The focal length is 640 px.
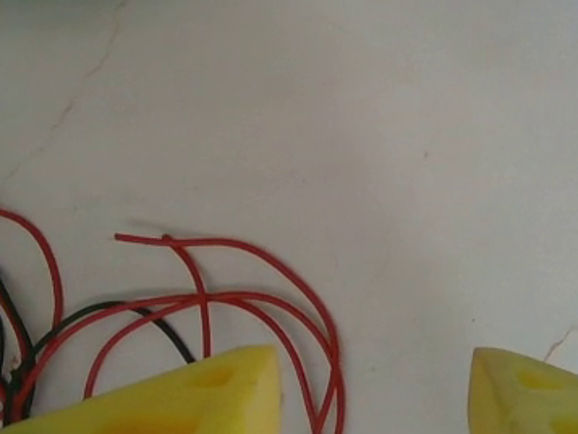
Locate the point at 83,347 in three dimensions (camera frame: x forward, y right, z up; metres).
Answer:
(0.321, -0.096, -0.061)

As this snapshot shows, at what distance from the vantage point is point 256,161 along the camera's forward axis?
0.973 ft

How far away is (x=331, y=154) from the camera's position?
28.6cm

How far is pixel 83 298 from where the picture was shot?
0.322 meters

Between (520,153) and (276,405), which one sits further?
(520,153)

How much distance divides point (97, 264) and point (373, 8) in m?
0.178

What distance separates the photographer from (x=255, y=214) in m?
0.296

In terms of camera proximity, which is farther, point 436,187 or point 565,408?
point 436,187

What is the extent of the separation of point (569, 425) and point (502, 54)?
0.728ft

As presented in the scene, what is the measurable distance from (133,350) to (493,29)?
220 mm

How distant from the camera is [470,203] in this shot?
266mm

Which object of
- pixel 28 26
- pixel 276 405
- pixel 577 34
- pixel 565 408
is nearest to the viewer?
pixel 565 408

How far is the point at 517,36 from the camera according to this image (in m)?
0.260

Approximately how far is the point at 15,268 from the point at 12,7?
0.135 metres

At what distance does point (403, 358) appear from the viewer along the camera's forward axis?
10.79 inches

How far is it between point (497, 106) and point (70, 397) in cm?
24.0

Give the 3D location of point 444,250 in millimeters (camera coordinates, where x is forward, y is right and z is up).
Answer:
(269, 67, -14)

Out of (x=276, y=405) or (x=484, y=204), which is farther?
(x=484, y=204)

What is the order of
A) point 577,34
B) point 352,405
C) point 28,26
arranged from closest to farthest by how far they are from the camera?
point 577,34, point 352,405, point 28,26

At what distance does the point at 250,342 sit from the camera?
29.6 cm

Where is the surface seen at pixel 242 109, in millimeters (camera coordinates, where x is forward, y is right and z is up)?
(299, -21, 51)

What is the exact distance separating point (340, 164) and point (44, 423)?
0.721ft

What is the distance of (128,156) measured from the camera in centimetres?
31.7
